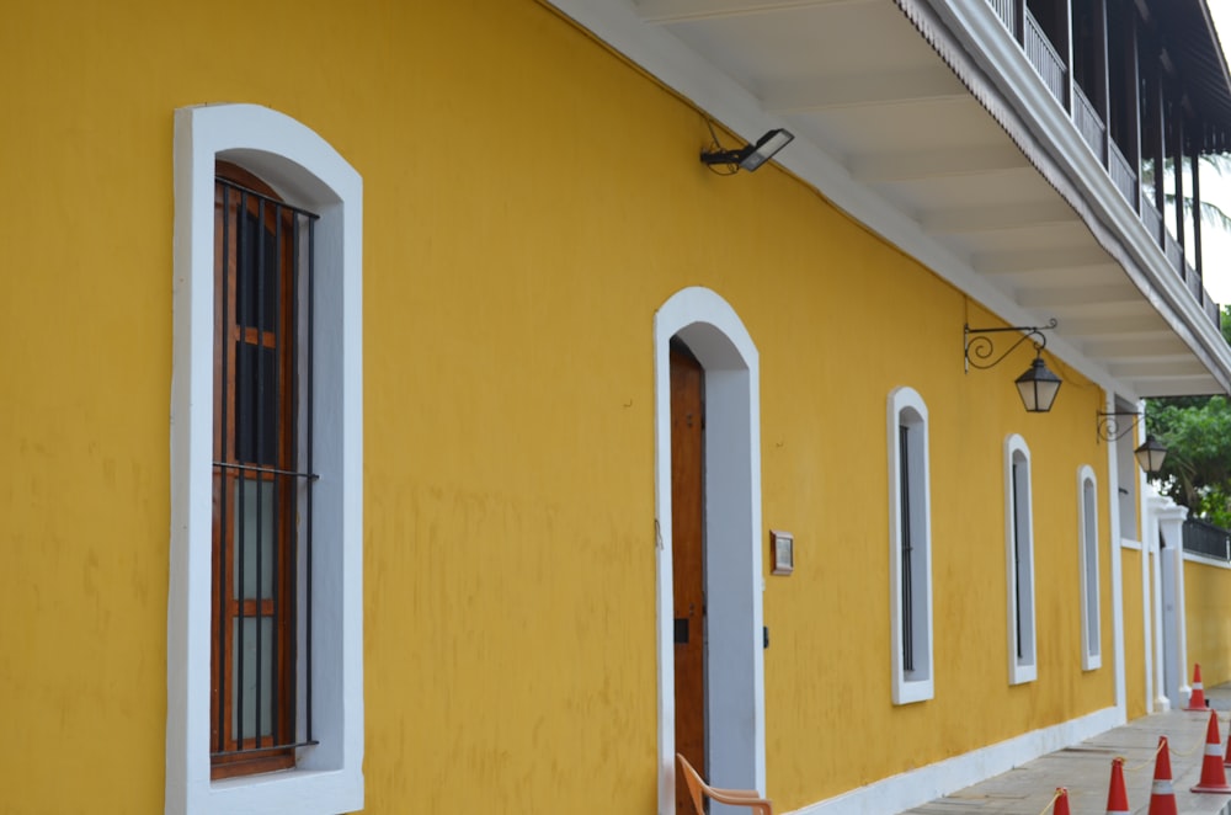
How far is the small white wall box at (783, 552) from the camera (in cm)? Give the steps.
Endpoints: (781, 531), (782, 575)
Actual size ≈ 25.1 cm
Size in pixels = √((782 - 781)² + (575 - 531)²) = 44 px
Focal length ≈ 1760 px
Distance from the camera = focal length × actual size / size in pixels = 1760 × 25.1 / 44 = 1004.0 cm
